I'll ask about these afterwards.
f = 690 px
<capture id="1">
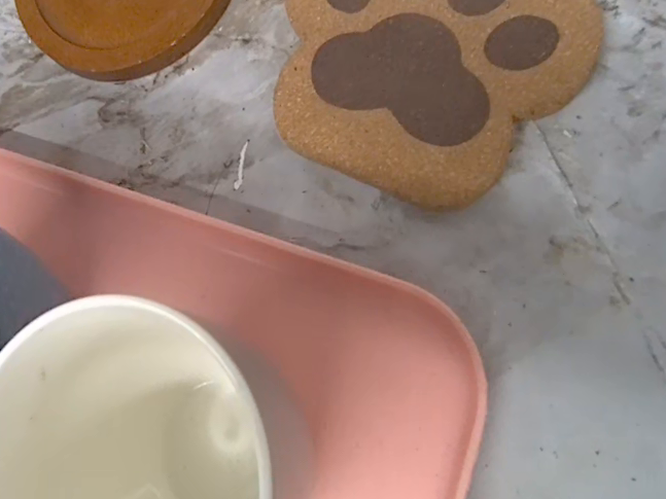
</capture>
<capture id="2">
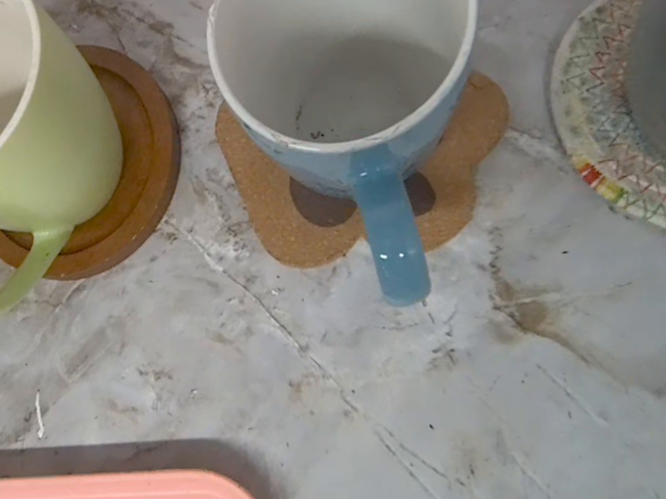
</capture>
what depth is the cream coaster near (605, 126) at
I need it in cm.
29.9
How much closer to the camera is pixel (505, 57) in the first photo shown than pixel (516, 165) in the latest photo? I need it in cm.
4.9
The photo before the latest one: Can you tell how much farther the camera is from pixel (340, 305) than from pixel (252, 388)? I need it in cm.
9.7
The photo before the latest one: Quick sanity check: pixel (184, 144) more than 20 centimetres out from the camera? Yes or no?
yes
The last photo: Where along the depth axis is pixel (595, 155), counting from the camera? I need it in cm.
29.6
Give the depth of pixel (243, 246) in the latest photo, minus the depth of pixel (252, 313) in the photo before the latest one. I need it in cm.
5.1
